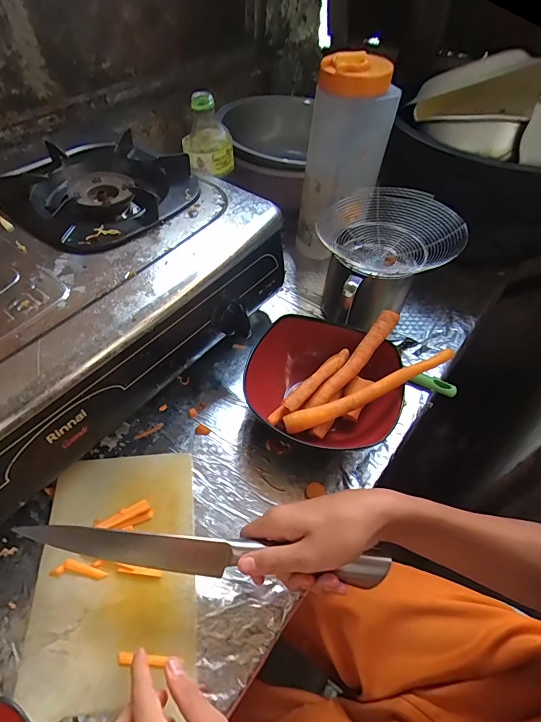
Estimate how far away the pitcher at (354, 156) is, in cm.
61.9
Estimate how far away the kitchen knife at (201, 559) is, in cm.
34.1
